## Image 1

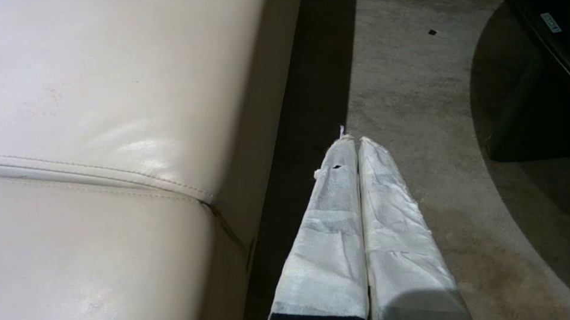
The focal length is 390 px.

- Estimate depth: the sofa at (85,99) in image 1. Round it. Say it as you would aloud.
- thirty-five centimetres
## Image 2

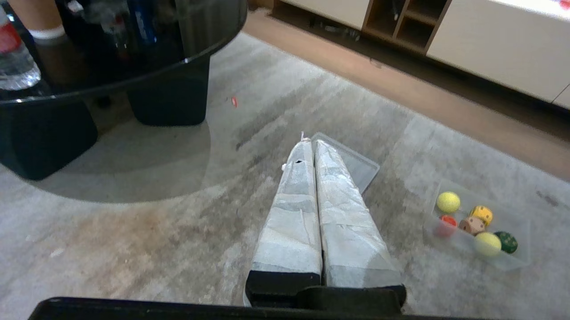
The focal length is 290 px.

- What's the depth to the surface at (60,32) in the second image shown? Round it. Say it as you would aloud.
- sixty centimetres
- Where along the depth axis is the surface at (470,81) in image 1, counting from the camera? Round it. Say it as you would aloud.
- eighty-five centimetres
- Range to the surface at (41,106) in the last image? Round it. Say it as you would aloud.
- forty-seven centimetres
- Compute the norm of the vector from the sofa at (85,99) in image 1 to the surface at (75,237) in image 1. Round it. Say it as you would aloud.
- twelve centimetres
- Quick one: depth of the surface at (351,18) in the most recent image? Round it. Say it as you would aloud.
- one hundred sixty-three centimetres
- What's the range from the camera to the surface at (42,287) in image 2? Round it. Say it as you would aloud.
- sixty-seven centimetres
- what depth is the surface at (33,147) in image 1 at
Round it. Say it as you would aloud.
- thirty-four centimetres
